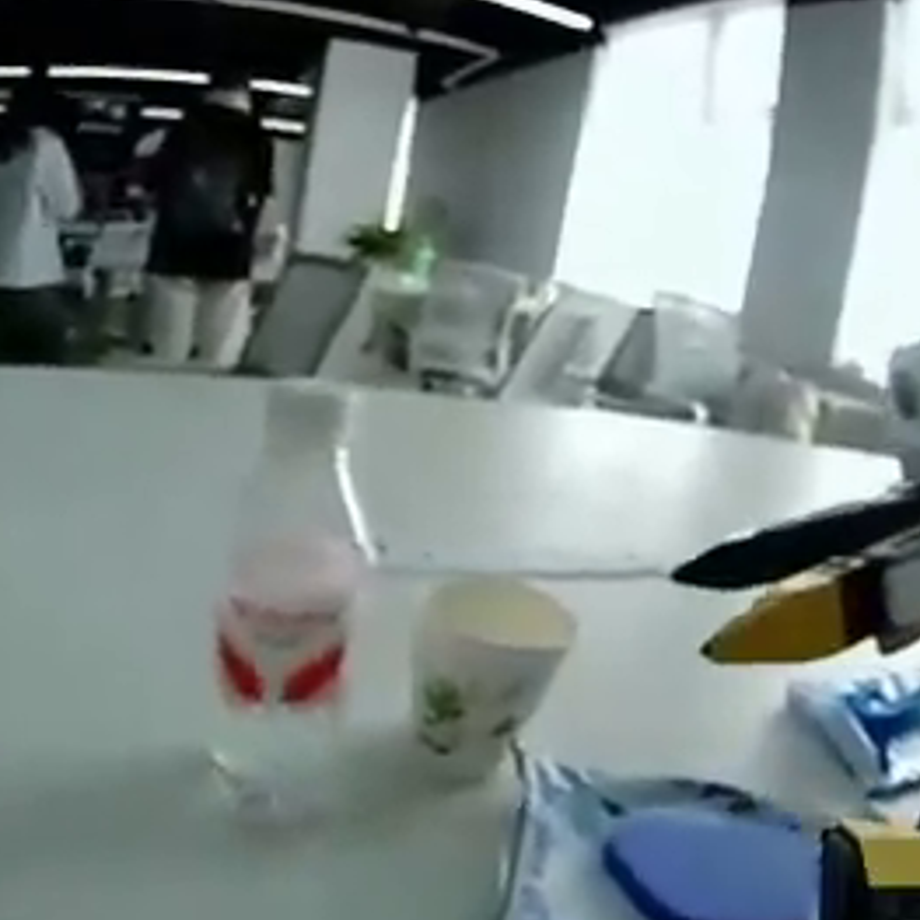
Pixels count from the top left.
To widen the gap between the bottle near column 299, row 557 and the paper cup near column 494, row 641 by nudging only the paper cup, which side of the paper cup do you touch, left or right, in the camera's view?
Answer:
left
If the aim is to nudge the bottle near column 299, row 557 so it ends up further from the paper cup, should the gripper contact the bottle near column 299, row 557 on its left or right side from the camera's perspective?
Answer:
right
